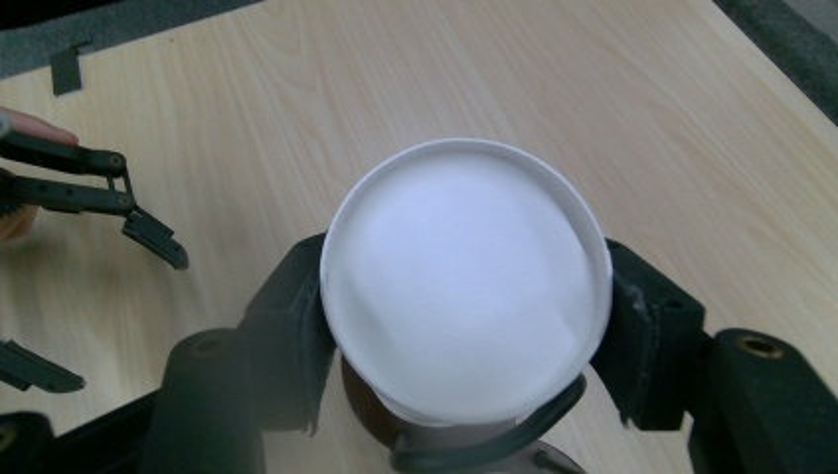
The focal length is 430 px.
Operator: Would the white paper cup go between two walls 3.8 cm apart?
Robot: No.
